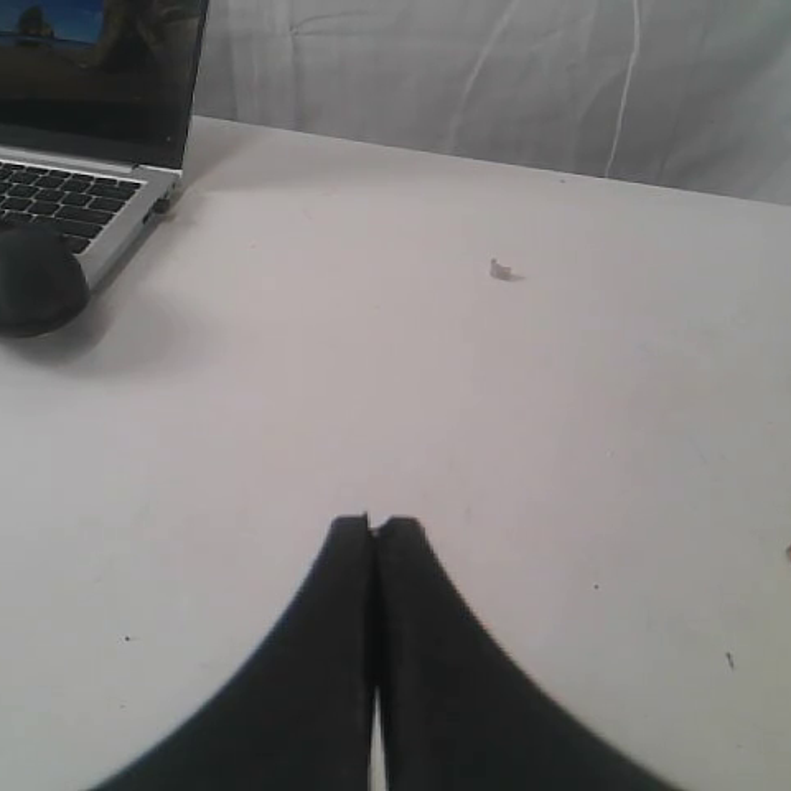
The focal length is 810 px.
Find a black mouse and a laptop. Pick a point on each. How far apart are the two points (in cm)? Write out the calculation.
Black mouse: at (17, 280), depth ≈ 40.9 cm
Laptop: at (17, 111), depth ≈ 57.7 cm
Difference across the image ≈ 15.3 cm
Depth difference = 57.7 − 40.9 = 16.8 cm
Distance = √(difference across the image² + depth difference²) = √(15.3² + 16.8²) = 22.7 cm
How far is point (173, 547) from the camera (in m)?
0.332
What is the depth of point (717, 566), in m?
0.353
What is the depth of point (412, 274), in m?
0.522
